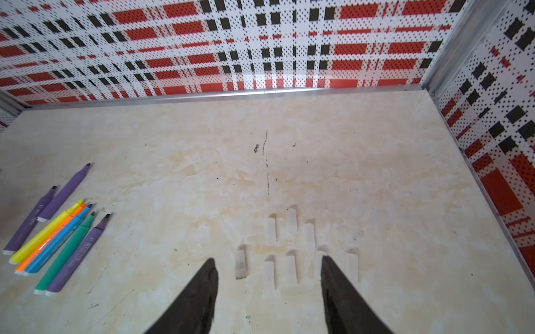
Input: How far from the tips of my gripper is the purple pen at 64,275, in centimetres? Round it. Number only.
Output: 41
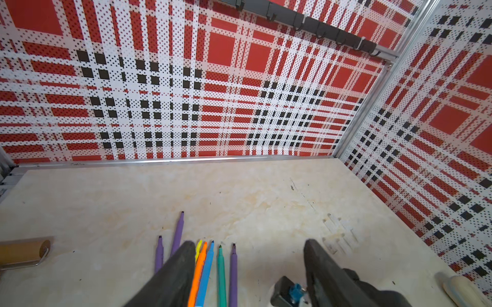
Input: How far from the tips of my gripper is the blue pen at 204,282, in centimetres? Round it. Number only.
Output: 32
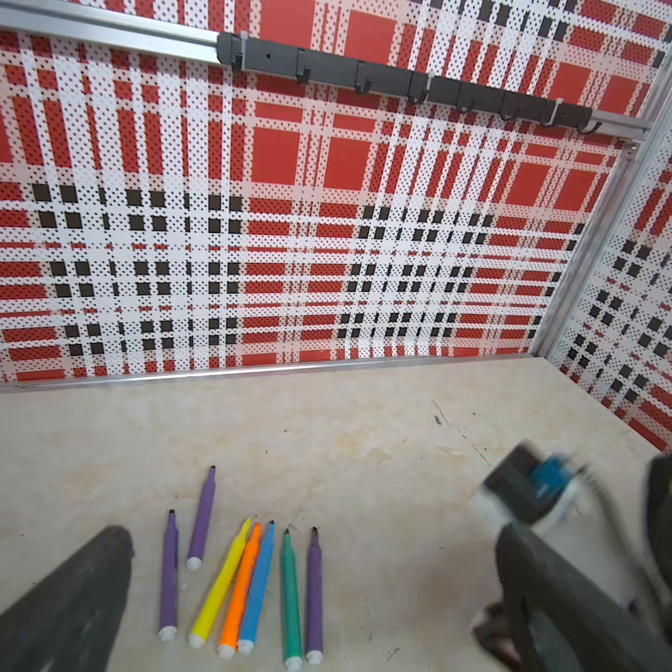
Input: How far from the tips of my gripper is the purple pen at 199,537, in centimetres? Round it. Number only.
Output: 38
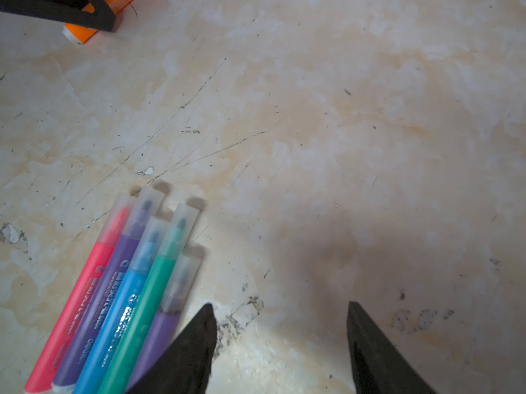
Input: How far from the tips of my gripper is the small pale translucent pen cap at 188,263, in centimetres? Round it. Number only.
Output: 9
